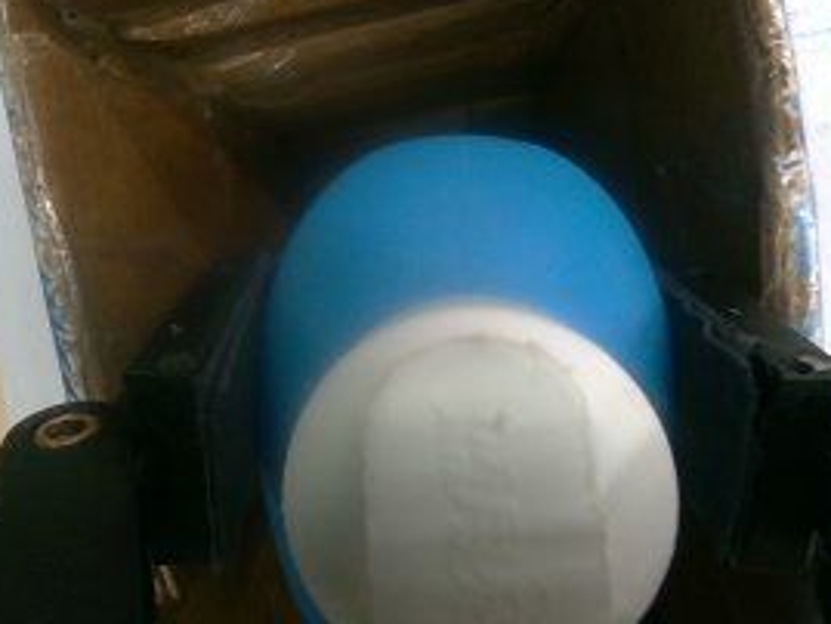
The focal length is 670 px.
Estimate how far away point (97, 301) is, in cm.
10.1
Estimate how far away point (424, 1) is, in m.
0.136
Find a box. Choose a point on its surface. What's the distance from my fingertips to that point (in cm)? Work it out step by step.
Where the fingertips would meet: at (443, 298), depth ≈ 11.4 cm
Box: at (251, 29), depth ≈ 13.5 cm
Forward = object depth - fingertip depth = 13.5 - 11.4 = 2.1 cm
Right of the fingertips ≈ -3.7 cm
Down from the fingertips ≈ -5.3 cm
Straight-line distance = sqrt(forward^2 + right^2 + down^2) = sqrt(2.1^2 + (-3.7)^2 + (-5.3)^2) = 6.8 cm
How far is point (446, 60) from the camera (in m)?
0.180
